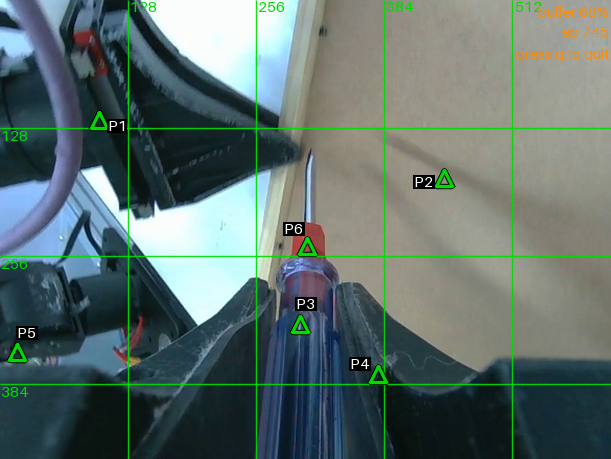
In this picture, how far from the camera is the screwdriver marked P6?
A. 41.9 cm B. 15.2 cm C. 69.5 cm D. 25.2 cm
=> B. 15.2 cm
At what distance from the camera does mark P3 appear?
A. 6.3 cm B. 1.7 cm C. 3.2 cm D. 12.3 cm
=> D. 12.3 cm
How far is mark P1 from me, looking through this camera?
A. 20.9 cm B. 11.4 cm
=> A. 20.9 cm
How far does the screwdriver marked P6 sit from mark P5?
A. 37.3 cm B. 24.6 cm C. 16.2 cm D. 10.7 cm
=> A. 37.3 cm
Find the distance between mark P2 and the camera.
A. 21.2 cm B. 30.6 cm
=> A. 21.2 cm
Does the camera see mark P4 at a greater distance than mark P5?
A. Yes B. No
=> B. No
